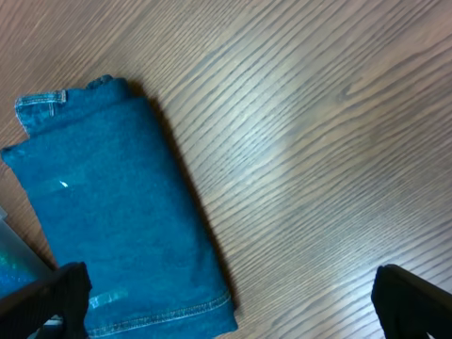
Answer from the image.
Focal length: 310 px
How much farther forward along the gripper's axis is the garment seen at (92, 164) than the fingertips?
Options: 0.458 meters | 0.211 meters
0.211 meters
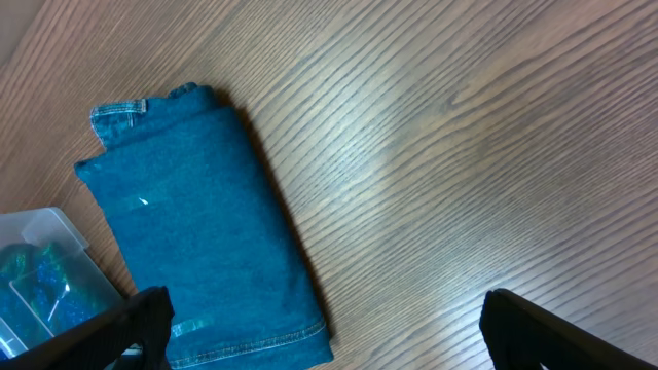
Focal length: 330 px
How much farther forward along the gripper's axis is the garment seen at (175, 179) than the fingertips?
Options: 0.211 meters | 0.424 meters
0.211 meters
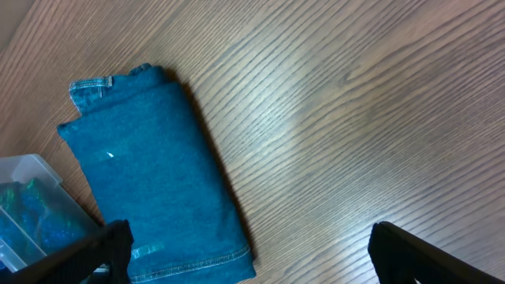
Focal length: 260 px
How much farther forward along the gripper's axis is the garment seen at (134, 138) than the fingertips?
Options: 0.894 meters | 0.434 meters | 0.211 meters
0.211 meters
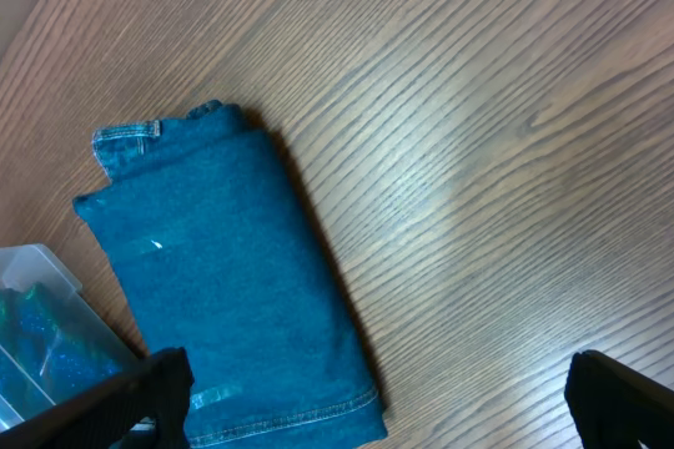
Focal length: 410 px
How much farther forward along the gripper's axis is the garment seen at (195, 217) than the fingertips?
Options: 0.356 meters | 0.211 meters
0.211 meters
